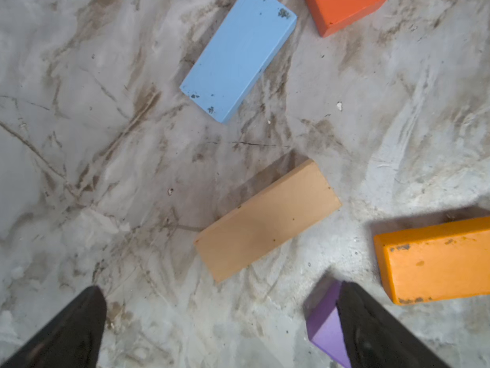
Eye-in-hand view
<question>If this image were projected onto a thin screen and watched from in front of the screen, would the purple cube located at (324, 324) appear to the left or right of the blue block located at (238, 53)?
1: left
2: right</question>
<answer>2</answer>
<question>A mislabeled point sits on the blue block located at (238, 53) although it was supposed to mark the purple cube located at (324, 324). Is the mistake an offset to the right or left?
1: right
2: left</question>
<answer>2</answer>
